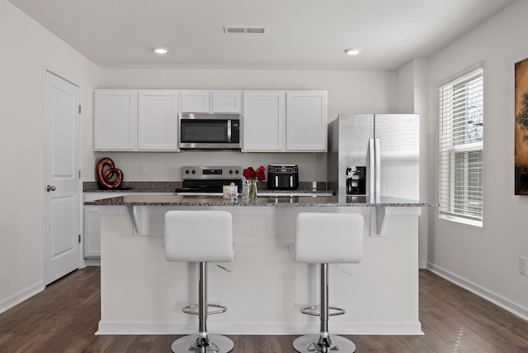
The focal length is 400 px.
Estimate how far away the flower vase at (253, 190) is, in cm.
283.0
